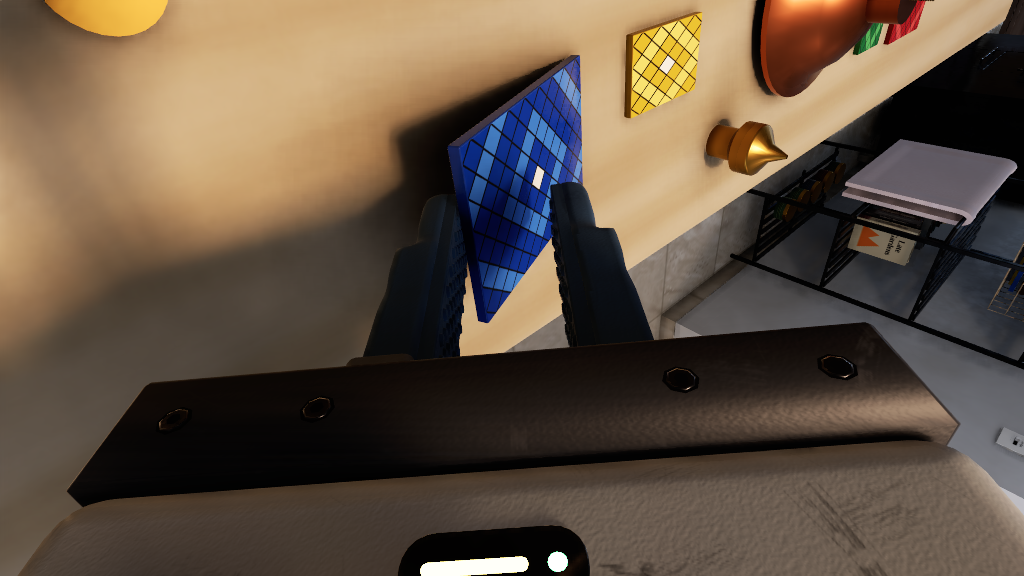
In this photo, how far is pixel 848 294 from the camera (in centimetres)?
225.6

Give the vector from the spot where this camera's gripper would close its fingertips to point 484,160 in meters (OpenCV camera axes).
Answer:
(-0.006, -0.014, -0.013)

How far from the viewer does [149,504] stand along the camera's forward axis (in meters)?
0.063

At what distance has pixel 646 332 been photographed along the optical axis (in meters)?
0.098

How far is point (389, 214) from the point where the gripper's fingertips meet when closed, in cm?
4.4

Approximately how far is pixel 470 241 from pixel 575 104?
89 mm

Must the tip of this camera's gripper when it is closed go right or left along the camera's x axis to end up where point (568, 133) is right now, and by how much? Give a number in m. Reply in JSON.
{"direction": "right", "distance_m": 0.024}

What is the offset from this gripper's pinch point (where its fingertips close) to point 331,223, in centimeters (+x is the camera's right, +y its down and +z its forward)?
(-5.6, 0.1, 0.4)

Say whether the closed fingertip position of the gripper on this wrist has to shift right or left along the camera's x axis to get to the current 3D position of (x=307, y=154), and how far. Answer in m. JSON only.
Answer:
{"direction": "left", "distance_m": 0.058}

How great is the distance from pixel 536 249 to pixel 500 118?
0.058 m

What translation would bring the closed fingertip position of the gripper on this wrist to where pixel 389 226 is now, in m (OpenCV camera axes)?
(-0.041, 0.001, 0.018)

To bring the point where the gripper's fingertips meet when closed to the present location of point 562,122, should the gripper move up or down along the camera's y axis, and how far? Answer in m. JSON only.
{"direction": "up", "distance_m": 0.041}

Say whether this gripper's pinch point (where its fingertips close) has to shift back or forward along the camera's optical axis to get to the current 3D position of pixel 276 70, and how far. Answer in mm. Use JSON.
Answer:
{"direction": "back", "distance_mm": 24}

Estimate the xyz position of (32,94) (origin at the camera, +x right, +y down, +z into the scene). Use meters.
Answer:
(-0.101, -0.041, 0.110)

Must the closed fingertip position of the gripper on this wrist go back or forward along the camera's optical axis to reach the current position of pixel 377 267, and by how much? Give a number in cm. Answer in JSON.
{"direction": "forward", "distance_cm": 2.2}

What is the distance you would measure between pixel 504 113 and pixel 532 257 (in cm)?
5.8

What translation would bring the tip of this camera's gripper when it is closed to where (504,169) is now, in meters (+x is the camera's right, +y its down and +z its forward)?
(-0.001, -0.015, -0.001)

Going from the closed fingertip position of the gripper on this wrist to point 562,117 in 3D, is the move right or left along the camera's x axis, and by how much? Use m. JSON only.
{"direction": "right", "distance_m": 0.020}

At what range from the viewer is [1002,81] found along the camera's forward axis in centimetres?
270.8

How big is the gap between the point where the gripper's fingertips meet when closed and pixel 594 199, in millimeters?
99
